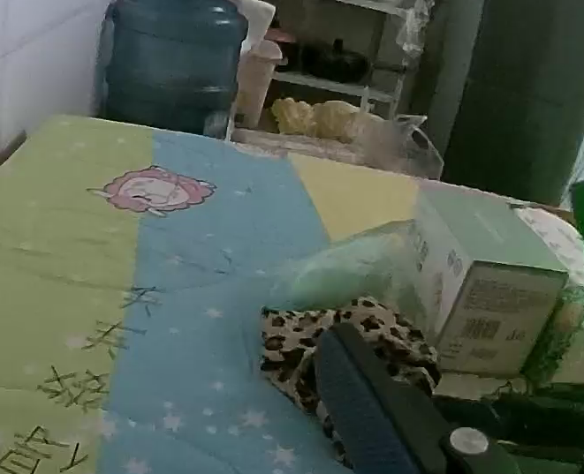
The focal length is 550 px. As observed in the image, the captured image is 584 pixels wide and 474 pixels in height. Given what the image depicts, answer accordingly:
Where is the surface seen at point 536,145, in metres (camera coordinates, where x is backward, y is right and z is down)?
(-2.130, 1.064, -0.352)

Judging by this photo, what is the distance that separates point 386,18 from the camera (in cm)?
210.4

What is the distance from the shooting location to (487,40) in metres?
1.87

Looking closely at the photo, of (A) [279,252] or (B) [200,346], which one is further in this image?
(A) [279,252]

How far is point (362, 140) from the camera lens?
1235 millimetres

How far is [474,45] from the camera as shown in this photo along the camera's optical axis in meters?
1.87

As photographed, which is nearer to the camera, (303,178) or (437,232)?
(437,232)

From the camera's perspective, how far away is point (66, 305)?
0.815 ft

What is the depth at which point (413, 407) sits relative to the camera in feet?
0.31

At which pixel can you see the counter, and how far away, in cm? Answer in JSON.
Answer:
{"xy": [10, 275], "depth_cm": 25.4}

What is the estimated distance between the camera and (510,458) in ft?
0.26

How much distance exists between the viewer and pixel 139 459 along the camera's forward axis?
0.608 feet

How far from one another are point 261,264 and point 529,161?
213.1 cm

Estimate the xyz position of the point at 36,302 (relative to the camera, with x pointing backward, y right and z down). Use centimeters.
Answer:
(-24.4, -12.3, 3.4)

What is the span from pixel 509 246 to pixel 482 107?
190.7 cm

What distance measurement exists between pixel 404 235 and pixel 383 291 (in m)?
0.04

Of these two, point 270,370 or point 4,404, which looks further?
point 270,370

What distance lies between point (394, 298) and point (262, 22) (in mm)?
1197
